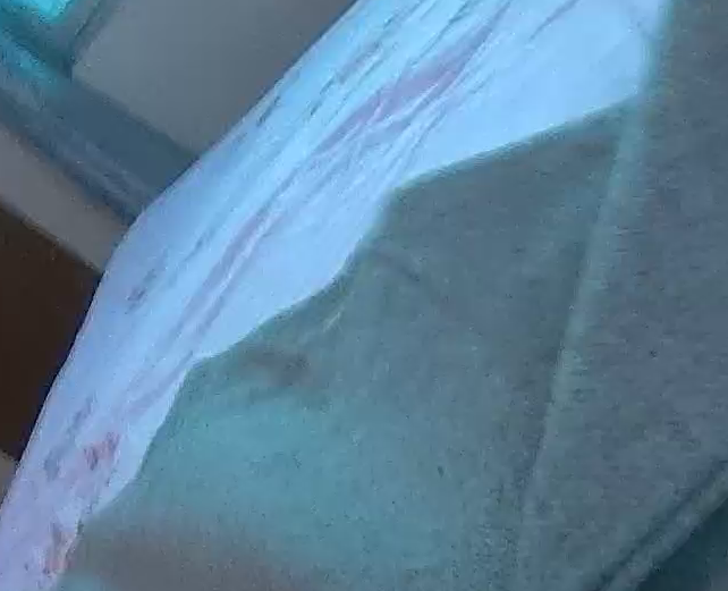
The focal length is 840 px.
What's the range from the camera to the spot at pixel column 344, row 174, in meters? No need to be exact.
0.56 meters.
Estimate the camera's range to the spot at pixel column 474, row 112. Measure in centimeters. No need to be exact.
43 centimeters.
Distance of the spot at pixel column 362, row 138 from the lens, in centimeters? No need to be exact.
58 centimeters.
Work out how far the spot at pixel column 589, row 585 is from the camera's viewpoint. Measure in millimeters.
122 millimeters.
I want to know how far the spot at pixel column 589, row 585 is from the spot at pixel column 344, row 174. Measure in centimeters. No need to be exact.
46 centimeters.
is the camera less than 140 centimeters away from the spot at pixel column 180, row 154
No.
